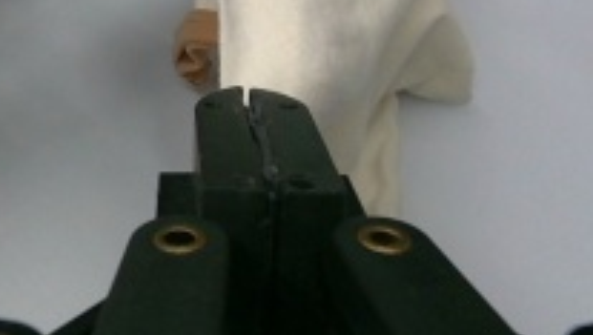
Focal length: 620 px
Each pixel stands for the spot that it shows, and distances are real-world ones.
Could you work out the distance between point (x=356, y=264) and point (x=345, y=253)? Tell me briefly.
Around 0.2 centimeters.
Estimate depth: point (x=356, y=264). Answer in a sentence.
It's 7.1 centimeters away.
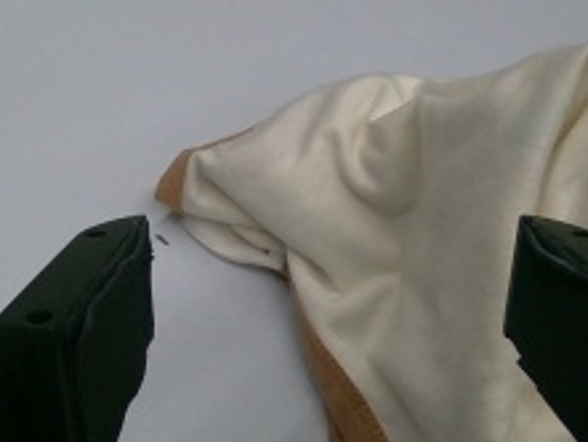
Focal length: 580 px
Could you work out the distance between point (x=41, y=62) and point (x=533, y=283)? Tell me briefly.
Around 23.3 centimeters.
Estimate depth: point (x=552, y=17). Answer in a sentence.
It's 37.5 centimeters away.
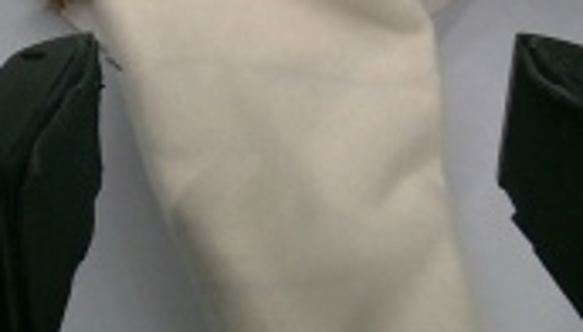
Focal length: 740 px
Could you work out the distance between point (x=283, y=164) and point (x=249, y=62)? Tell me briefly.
Around 2.1 centimeters.
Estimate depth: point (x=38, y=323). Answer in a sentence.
It's 7.9 centimeters away.
